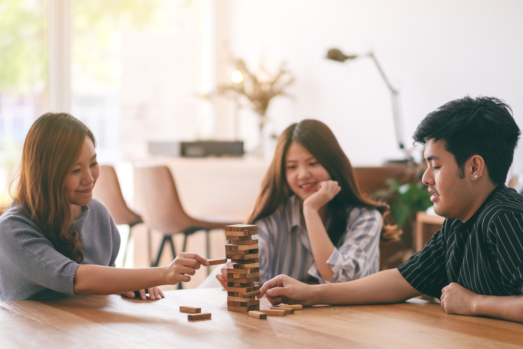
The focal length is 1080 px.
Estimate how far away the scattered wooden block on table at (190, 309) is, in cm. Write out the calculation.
Opposite edges: (179, 307), (201, 310)
Physical span ≈ 4.5 cm
Apparent span = √((201 - 179)² + (310 - 307)²) = 22 px
Distance = focal length × physical span / apparent span = 1080 × 4.5 / 22 = 220.9 cm
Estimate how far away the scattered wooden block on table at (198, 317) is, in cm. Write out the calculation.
Opposite edges: (187, 317), (211, 315)
Physical span ≈ 4.9 cm
Apparent span = √((211 - 187)² + (317 - 315)²) = 24 px
Distance = focal length × physical span / apparent span = 1080 × 4.9 / 24 = 220.5 cm
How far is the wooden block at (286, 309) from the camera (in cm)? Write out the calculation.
Opposite edges: (269, 308), (294, 311)
Physical span ≈ 5.1 cm
Apparent span = √((294 - 269)² + (311 - 308)²) = 25 px
Distance = focal length × physical span / apparent span = 1080 × 5.1 / 25 = 220.3 cm
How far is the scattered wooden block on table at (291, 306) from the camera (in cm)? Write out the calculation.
Opposite edges: (274, 306), (302, 306)
Physical span ≈ 5.8 cm
Apparent span = 302 - 274 = 28 px
Distance = focal length × physical span / apparent span = 1080 × 5.8 / 28 = 223.7 cm
